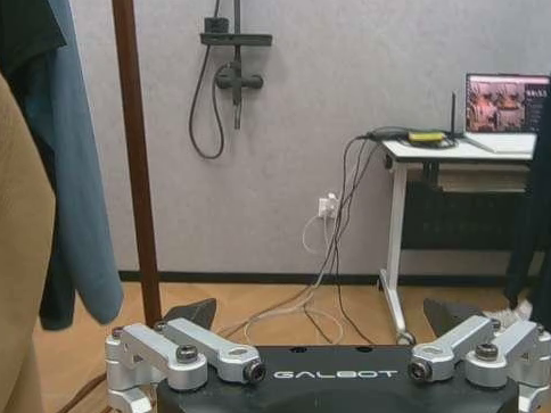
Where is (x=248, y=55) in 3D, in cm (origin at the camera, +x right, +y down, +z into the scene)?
(-11.0, -62.9, 186.6)

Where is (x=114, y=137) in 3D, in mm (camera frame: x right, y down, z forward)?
(-704, -304, 1995)

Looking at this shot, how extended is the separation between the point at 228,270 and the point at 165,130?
71.0 centimetres

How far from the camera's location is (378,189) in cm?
199.6

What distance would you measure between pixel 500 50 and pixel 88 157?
173.5 centimetres

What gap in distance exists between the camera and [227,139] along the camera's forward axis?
6.480ft

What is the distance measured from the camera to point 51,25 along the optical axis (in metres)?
0.64

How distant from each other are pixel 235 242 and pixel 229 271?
15.0 centimetres

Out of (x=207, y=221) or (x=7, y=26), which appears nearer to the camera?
(x=7, y=26)

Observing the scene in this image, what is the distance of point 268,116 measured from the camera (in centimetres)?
193.7

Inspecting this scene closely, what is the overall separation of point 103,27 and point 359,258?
4.911ft

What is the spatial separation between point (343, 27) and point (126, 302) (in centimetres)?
150.0

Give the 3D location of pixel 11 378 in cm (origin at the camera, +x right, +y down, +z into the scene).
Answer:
(-33.4, 21.9, 58.3)

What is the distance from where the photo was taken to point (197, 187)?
2.04 metres

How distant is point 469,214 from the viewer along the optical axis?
1.82 m

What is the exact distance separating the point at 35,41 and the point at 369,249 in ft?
5.60

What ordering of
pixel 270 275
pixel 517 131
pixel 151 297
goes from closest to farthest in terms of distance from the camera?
pixel 151 297 → pixel 517 131 → pixel 270 275

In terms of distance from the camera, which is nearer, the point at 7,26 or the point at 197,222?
the point at 7,26

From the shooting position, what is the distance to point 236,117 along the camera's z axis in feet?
6.10

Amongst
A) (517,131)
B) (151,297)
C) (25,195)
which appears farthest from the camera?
(517,131)

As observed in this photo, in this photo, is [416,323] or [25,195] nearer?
[25,195]

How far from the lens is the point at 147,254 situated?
1.28 metres

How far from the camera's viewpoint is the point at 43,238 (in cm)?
58.6
